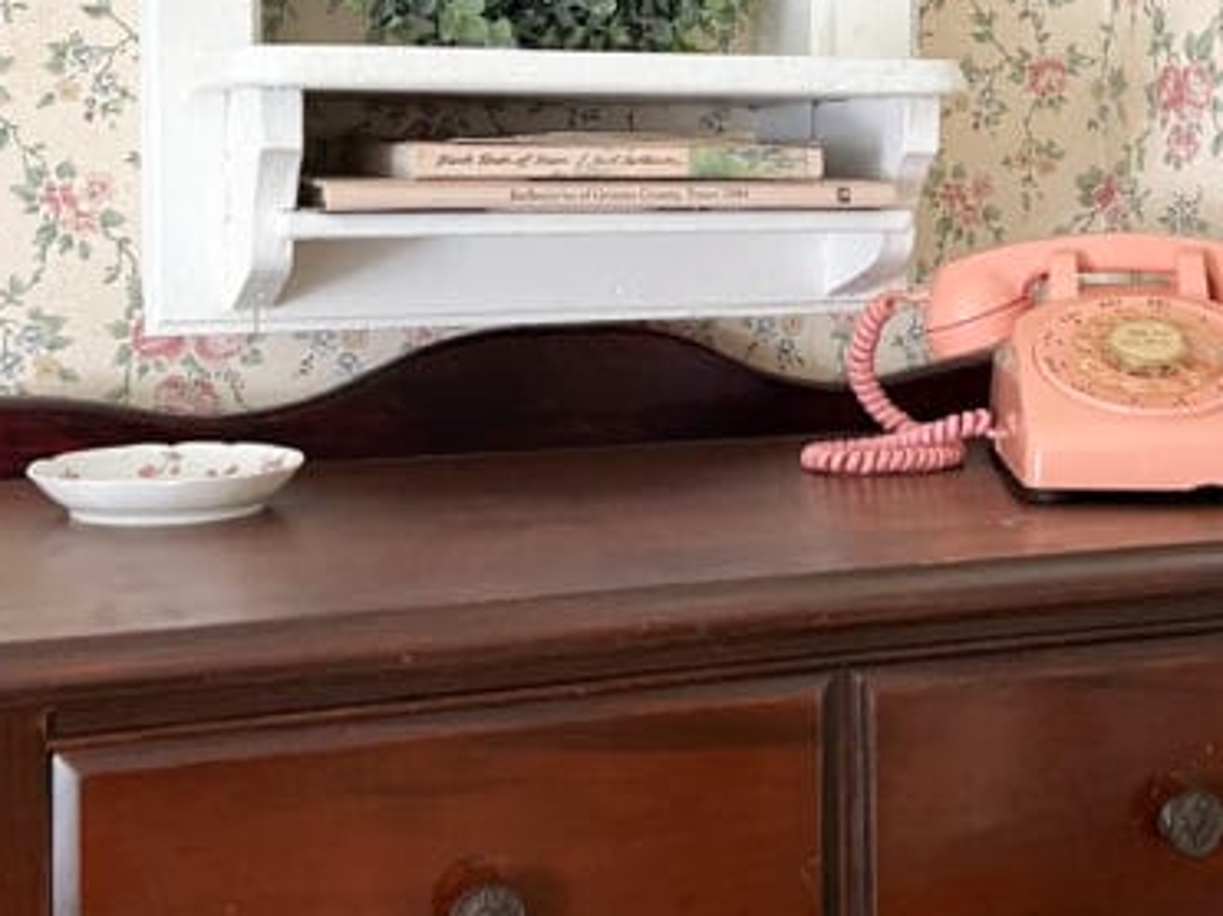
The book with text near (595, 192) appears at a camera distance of 1.66 meters.
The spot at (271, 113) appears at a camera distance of 1.60 meters.
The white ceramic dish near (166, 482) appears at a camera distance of 1.50 meters.
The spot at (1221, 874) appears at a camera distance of 1.48 meters.
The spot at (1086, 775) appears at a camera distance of 1.45 meters.
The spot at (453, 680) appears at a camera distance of 1.33 meters.
